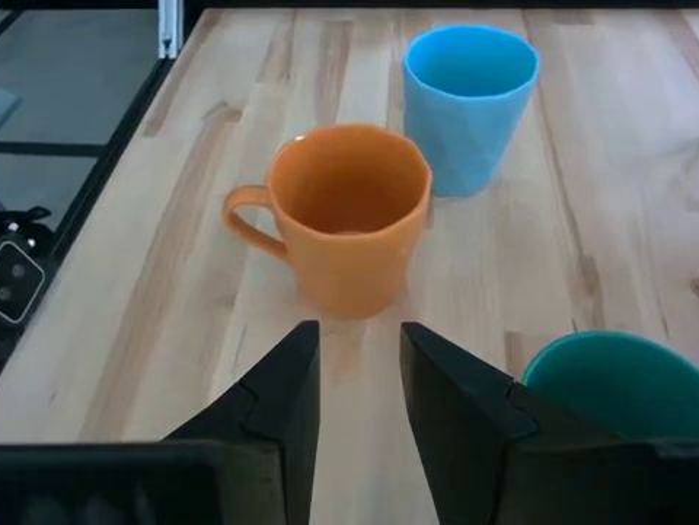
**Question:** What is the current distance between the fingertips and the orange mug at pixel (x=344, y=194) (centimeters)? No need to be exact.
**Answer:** 20 cm

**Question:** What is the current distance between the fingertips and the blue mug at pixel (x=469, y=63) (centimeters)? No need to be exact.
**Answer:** 30 cm

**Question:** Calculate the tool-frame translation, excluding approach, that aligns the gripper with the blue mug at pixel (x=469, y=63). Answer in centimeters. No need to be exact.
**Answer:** right by 9 cm and up by 7 cm

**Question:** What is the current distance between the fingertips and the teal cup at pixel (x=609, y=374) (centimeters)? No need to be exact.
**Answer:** 14 cm

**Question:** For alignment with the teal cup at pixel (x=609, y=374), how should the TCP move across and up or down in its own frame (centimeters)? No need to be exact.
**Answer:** right by 11 cm and down by 6 cm

